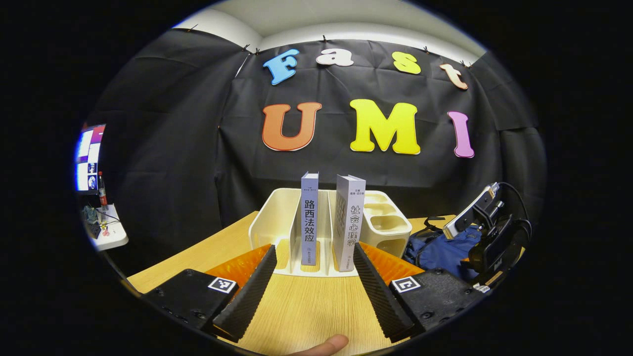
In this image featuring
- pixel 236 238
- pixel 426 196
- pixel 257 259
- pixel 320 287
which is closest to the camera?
pixel 257 259

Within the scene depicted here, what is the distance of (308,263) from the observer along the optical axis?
1.085 feet

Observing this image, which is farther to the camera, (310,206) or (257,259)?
(310,206)

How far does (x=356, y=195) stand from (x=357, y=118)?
53.0cm

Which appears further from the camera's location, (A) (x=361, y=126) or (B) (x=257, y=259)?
(A) (x=361, y=126)

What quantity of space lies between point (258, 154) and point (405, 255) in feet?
2.449

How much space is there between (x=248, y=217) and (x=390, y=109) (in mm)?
898

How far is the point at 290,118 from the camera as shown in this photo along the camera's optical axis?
2.294ft

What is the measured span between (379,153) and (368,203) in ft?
1.213

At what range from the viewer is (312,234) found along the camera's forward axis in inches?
12.13

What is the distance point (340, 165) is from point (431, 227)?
0.499 m

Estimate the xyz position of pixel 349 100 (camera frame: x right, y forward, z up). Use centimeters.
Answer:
(15.9, 65.2, 43.8)

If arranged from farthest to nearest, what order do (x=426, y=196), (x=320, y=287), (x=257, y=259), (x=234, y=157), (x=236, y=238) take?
1. (x=234, y=157)
2. (x=426, y=196)
3. (x=236, y=238)
4. (x=320, y=287)
5. (x=257, y=259)

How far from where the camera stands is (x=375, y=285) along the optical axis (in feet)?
0.248

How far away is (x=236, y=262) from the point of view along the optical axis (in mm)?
96

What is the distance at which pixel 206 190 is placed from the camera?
0.668 meters

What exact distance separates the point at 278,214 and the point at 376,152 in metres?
0.502

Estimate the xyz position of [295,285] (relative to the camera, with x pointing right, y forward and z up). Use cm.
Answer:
(-4.3, 26.2, -25.3)

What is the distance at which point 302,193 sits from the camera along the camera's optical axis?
293 millimetres

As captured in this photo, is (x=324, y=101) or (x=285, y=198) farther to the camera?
(x=324, y=101)

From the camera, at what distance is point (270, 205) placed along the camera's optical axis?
407 millimetres

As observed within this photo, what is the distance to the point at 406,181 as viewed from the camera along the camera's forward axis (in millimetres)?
632

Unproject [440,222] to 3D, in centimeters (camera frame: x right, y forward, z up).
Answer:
(59.1, 54.4, -22.8)
